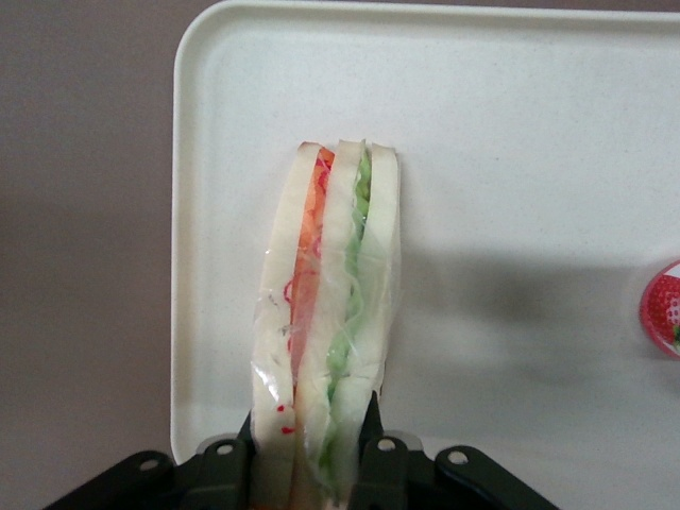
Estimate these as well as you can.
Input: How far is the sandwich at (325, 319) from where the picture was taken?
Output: 14 cm
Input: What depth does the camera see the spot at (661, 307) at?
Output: 17 cm
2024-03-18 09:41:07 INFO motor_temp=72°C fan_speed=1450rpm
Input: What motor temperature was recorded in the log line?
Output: 72°C
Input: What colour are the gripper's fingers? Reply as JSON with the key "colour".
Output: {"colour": "black"}
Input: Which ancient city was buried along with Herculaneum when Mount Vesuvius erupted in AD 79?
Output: Pompeii
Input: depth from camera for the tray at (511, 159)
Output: 19 cm
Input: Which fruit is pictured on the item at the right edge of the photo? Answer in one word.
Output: Strawberry
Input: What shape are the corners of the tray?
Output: Rounded
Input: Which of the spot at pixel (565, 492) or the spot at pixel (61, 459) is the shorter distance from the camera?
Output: the spot at pixel (565, 492)
